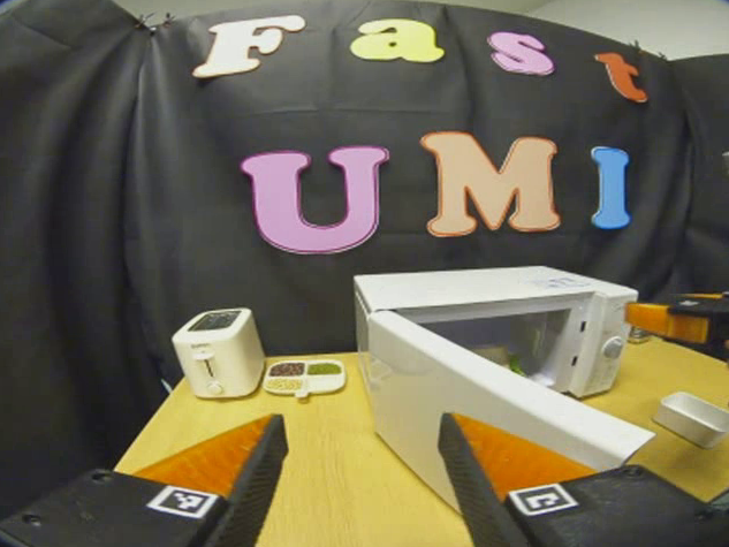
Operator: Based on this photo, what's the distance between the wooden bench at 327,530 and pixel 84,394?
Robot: 59.9 centimeters
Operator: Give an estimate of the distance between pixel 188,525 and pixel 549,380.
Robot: 61.6 centimeters
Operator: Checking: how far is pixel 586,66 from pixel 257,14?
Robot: 88.9 centimeters
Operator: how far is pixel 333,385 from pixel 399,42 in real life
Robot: 87.7 centimeters
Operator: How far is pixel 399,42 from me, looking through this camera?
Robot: 69.8 centimeters
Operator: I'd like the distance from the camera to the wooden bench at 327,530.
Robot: 31.5 centimeters
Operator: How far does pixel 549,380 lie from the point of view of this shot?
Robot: 54.1 centimeters
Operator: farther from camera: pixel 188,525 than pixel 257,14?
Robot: no
